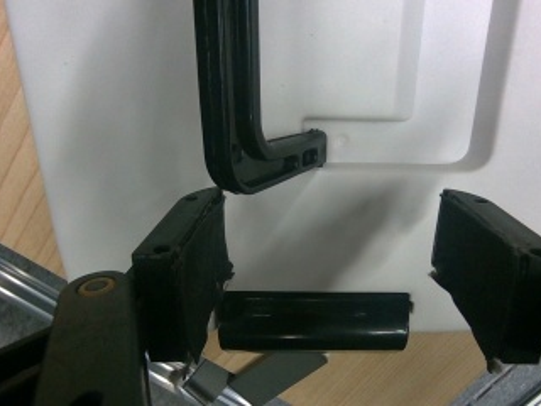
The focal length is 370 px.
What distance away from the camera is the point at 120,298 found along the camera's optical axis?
6.6 centimetres

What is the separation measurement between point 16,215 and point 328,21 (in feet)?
0.464

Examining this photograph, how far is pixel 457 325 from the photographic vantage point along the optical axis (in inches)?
5.08

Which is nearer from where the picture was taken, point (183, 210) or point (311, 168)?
point (183, 210)

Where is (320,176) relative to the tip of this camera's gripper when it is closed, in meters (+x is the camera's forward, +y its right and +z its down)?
(0.005, -0.002, -0.016)

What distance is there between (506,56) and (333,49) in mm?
51

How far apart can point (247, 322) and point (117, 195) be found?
6.1cm

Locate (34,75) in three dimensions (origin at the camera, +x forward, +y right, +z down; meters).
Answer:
(0.112, -0.068, -0.037)

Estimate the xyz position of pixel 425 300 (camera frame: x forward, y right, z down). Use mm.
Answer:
(128, 56, 35)

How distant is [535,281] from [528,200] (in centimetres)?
6.3

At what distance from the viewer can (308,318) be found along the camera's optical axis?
0.128 m

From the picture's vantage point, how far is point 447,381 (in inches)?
6.68

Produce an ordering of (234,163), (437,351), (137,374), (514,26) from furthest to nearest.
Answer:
(437,351) → (514,26) → (234,163) → (137,374)

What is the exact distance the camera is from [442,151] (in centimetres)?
11.6

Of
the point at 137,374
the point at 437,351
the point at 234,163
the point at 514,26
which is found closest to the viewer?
the point at 137,374

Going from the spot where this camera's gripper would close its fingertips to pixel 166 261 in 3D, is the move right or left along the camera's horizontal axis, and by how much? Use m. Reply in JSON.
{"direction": "left", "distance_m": 0.037}

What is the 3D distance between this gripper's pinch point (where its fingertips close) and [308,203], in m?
0.012

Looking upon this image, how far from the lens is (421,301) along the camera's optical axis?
12.8 cm

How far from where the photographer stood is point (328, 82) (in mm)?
109

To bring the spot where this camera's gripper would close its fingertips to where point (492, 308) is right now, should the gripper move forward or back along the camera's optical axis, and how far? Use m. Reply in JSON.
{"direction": "back", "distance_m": 0.040}

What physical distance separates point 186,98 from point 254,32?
0.046 meters

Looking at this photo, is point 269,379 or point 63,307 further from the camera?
point 269,379

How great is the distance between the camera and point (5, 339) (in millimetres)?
932

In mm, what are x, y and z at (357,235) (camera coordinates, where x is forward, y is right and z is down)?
(123, 30, 11)

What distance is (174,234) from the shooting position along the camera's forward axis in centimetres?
7.6

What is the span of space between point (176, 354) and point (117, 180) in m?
0.067

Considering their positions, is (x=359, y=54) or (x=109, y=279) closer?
(x=109, y=279)
